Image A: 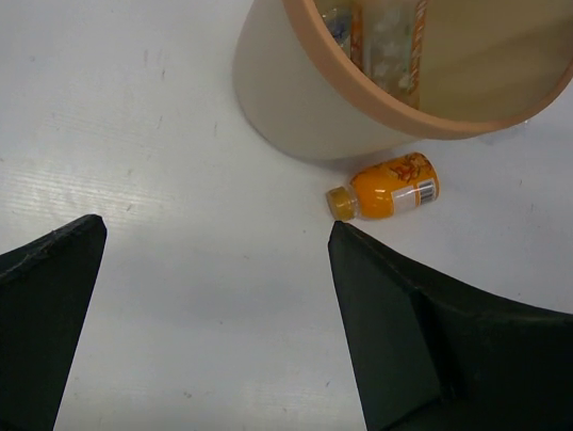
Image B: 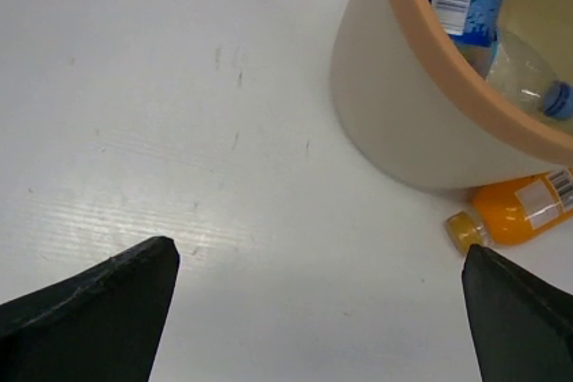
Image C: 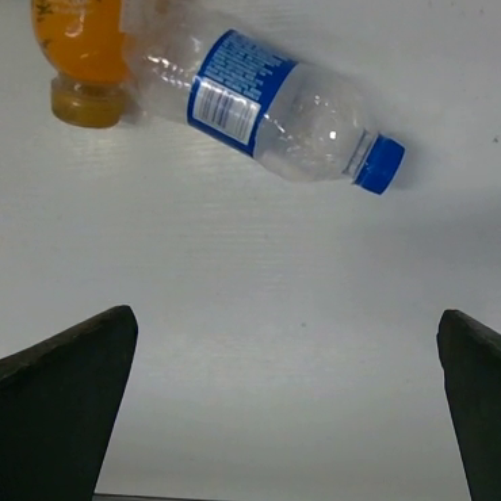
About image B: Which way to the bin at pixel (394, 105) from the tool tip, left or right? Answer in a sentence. That's right.
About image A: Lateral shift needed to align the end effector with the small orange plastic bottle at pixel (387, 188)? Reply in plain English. 173 millimeters right to line up with the small orange plastic bottle at pixel (387, 188).
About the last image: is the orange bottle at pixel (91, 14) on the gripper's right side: Nope
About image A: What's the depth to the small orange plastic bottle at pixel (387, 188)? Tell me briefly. 456 millimeters from the camera.
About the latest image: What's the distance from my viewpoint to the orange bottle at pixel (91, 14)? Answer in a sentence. It's 265 millimeters away.
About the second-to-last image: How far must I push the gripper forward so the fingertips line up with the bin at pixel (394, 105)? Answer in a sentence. It's 177 millimeters.
